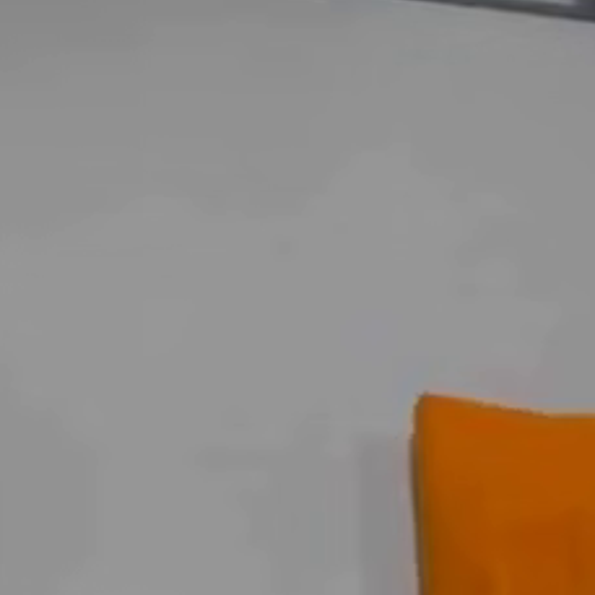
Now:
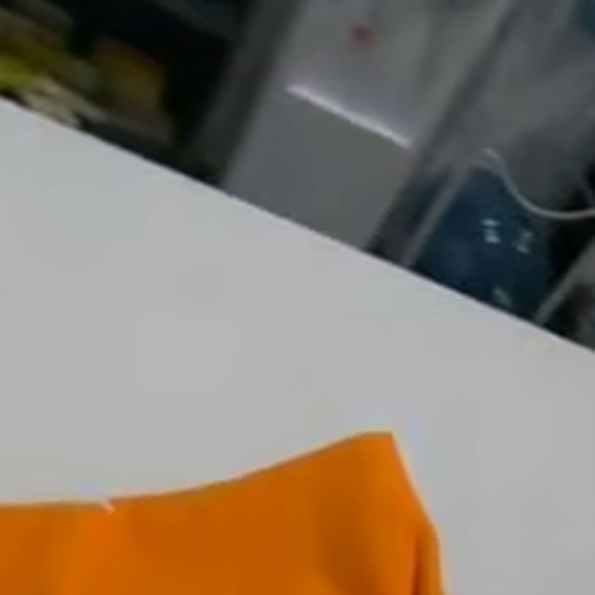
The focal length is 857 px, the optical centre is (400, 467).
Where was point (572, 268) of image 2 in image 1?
out of view
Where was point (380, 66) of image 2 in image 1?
out of view
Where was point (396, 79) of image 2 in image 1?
out of view
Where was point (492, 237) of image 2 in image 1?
out of view
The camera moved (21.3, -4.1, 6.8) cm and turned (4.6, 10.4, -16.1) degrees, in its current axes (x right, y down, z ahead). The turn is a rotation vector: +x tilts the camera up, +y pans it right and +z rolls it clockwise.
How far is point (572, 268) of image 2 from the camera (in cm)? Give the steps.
In image 1: out of view, so can't triangulate
Depth: about 178.6 cm
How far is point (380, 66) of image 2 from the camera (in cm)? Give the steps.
In image 1: out of view, so can't triangulate
Depth: about 144.1 cm
